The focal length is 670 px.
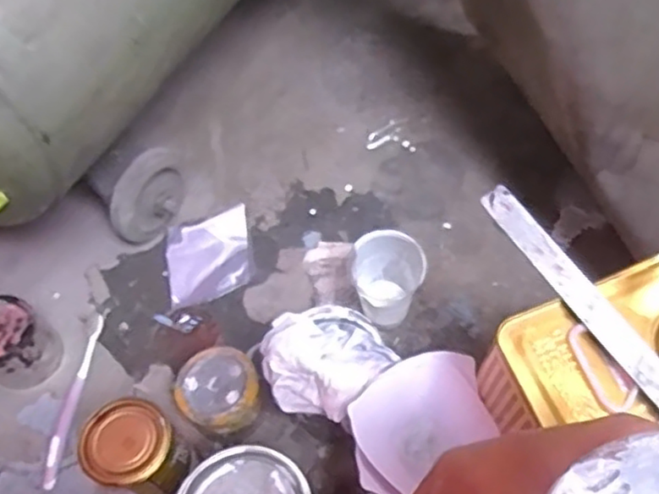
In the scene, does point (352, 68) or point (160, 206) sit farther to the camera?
point (352, 68)

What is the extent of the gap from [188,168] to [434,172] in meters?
0.302

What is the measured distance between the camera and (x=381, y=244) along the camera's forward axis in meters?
0.686

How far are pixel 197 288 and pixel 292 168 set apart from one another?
18.8cm

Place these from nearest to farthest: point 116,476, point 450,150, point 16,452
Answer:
1. point 116,476
2. point 16,452
3. point 450,150

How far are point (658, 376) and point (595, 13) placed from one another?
0.971 ft

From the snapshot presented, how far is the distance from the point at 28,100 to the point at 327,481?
428 mm

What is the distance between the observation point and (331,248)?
0.788 m

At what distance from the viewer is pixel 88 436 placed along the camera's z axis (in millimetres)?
564

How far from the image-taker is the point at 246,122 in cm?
86.7

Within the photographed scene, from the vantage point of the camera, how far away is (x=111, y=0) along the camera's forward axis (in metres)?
0.527

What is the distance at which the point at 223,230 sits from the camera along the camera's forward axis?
2.582 feet

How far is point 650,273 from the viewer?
467 mm

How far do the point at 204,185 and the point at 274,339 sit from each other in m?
0.320

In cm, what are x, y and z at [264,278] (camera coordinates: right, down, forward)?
(-7.3, 3.7, 77.4)

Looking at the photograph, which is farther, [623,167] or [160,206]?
[160,206]

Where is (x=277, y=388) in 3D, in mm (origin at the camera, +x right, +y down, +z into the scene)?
(-44, 119, 565)

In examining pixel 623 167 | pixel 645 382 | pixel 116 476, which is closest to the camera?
pixel 645 382

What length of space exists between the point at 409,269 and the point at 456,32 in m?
0.417

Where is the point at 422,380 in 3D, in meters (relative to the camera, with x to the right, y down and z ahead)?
(0.077, 0.110, 0.547)

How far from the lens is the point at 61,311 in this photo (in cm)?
77.4

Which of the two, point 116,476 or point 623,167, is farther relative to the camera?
point 623,167

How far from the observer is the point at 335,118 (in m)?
0.895
